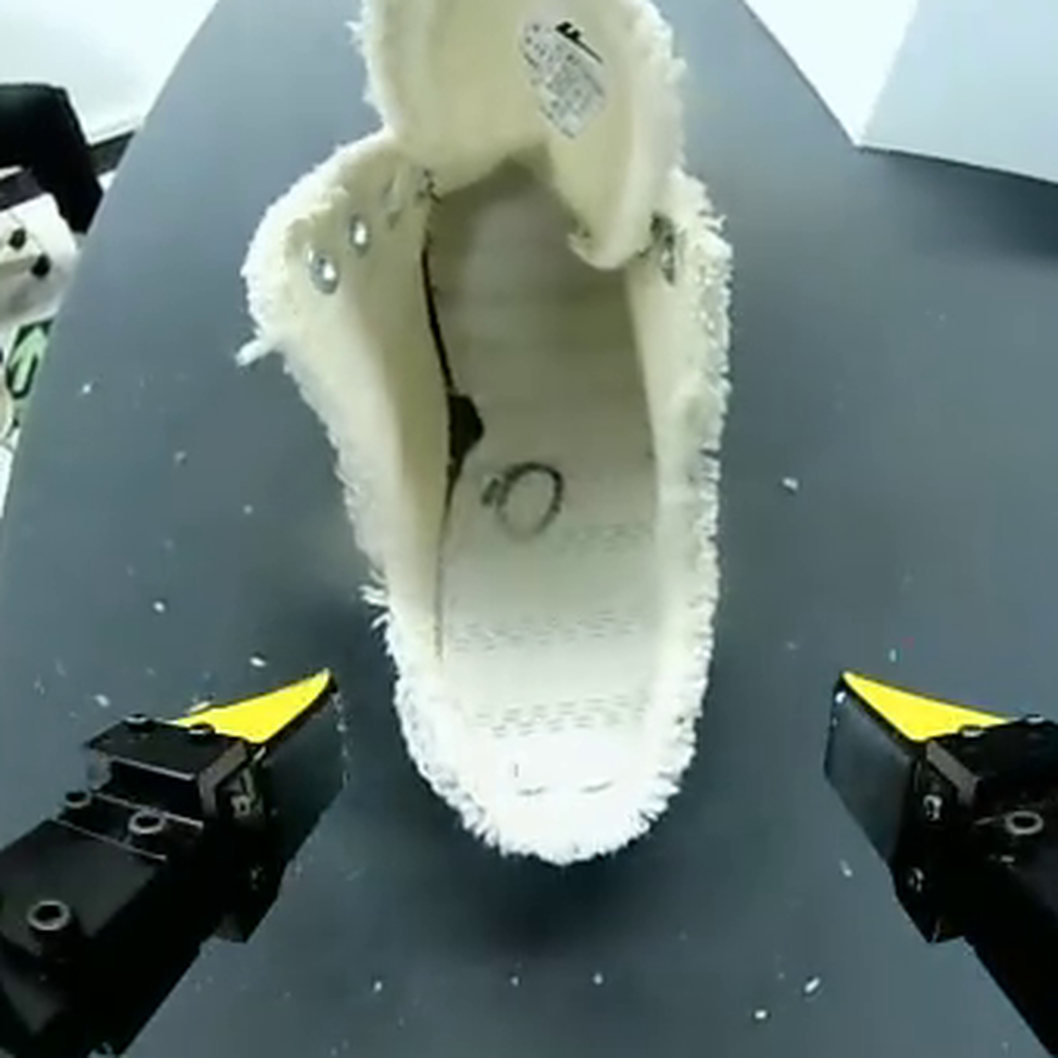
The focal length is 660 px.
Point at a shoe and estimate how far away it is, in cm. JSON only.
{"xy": [532, 410], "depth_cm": 20.5}
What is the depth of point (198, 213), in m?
0.250
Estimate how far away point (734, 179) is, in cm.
28.5
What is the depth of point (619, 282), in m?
0.233
